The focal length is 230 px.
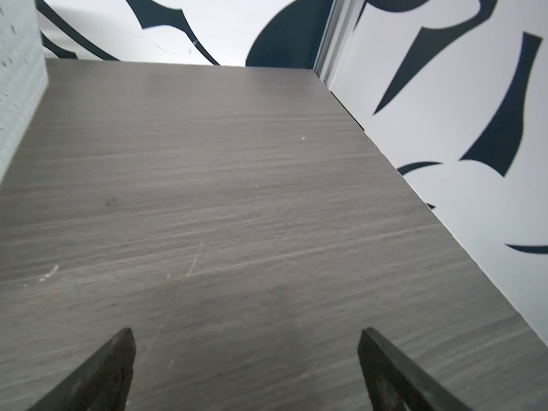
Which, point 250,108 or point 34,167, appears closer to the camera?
point 34,167

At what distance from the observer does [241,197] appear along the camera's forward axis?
213 millimetres

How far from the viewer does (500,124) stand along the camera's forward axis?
0.840ft

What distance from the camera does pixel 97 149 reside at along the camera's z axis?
20.9 centimetres

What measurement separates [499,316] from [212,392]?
0.221 meters

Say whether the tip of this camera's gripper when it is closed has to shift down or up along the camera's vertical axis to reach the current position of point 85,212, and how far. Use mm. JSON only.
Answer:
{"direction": "up", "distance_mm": 46}

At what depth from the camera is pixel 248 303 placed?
153 millimetres

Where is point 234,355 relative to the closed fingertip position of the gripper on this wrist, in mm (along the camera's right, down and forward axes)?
(-14, 31, 38)

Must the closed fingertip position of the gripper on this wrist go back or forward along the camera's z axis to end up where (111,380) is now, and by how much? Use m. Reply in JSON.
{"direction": "back", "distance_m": 0.023}

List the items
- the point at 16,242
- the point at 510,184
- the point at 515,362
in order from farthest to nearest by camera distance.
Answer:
the point at 510,184
the point at 515,362
the point at 16,242

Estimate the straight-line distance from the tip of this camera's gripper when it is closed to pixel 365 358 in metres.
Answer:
0.046

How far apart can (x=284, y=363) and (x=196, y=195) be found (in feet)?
0.455

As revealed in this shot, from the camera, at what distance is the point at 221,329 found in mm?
138

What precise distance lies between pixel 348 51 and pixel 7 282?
526mm

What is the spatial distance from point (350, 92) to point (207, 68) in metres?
0.260

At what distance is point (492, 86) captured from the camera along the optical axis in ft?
0.847

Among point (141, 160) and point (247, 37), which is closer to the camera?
point (141, 160)

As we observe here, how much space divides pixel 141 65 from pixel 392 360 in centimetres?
43.5

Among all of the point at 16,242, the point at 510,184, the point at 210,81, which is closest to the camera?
the point at 16,242

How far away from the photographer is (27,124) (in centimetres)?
20.8

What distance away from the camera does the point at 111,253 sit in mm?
152

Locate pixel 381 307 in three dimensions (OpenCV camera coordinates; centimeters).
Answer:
(7.7, 7.0, 17.5)

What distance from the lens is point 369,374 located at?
0.091 metres

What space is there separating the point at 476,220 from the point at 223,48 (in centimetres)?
42.8

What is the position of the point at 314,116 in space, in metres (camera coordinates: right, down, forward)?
(0.056, -0.120, 0.341)

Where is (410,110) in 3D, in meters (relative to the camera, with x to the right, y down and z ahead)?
(0.188, -0.124, 0.341)
